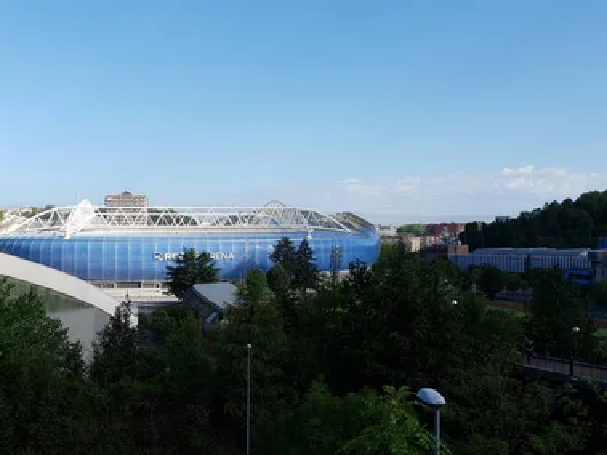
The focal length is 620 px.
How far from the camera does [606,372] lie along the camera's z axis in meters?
21.6

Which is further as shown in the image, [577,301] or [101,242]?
[101,242]

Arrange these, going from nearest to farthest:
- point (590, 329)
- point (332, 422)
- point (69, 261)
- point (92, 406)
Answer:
point (332, 422) < point (92, 406) < point (590, 329) < point (69, 261)

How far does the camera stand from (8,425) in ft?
42.7

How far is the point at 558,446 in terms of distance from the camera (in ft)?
40.3

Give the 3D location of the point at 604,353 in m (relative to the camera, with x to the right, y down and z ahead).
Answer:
(12.82, 5.36, 26.60)

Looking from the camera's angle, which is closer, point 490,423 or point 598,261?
point 490,423

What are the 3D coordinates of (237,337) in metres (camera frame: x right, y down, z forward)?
(-1.88, 3.13, 17.59)

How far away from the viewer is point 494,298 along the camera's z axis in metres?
65.9

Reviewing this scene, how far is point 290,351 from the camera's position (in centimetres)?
1790

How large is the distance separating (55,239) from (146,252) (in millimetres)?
10808

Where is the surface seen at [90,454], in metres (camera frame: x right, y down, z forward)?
(-4.65, 4.94, 13.38)

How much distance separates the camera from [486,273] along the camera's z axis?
211 feet

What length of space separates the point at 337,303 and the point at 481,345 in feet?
21.9

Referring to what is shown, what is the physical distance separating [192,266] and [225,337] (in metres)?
36.8

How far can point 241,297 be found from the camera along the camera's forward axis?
2038 centimetres

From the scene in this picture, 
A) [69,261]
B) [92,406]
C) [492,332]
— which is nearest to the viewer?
[92,406]

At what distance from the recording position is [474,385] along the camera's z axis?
14.8 metres

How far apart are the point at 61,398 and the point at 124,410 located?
2.87m

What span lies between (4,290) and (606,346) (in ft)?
79.7

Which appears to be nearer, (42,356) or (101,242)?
(42,356)

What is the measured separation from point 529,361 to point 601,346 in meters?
5.98

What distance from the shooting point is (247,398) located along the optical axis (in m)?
16.4
